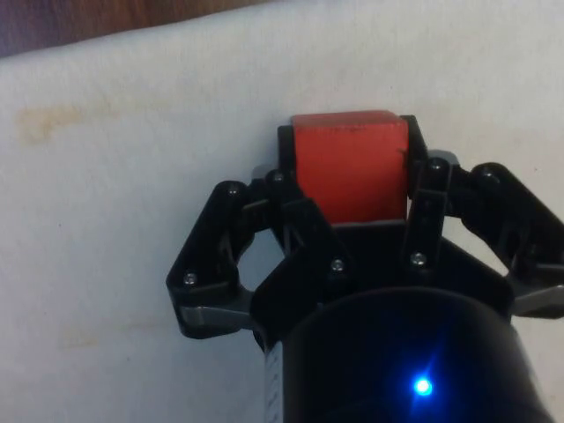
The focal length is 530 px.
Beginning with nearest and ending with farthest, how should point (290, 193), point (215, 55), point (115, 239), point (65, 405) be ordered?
1. point (290, 193)
2. point (215, 55)
3. point (115, 239)
4. point (65, 405)

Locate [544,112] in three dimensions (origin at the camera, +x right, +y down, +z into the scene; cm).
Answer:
(13.1, -5.5, 27.3)

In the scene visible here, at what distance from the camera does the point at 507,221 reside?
0.173 metres

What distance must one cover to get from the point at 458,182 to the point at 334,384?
105 mm

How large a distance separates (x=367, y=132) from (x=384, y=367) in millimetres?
111

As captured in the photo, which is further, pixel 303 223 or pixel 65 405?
pixel 65 405

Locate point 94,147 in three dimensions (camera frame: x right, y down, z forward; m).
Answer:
(-0.096, -0.037, 0.273)

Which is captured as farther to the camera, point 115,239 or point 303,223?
point 115,239

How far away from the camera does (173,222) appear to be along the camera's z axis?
0.285 metres

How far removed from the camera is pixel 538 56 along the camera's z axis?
0.265 metres

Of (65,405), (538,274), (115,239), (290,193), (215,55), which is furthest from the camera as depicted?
(65,405)

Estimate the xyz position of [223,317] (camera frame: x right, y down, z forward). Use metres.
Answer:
(-0.017, 0.028, 0.155)

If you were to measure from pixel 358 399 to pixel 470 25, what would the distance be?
215 millimetres

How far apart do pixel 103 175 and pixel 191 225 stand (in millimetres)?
51

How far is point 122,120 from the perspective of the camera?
0.883 ft

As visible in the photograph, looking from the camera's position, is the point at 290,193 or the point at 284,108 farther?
the point at 284,108

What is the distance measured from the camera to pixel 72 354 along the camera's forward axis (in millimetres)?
307

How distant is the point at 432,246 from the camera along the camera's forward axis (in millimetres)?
140

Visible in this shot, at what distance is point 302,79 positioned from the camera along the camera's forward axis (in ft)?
0.870

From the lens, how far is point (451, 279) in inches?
5.54

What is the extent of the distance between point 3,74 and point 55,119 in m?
0.031

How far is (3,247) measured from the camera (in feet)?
0.941

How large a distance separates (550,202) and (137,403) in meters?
0.258
